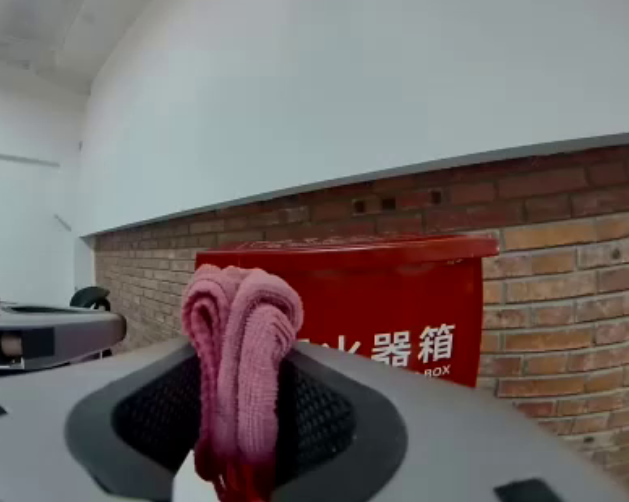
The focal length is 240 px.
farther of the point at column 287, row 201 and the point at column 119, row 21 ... the point at column 119, row 21
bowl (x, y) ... no bowl in this image
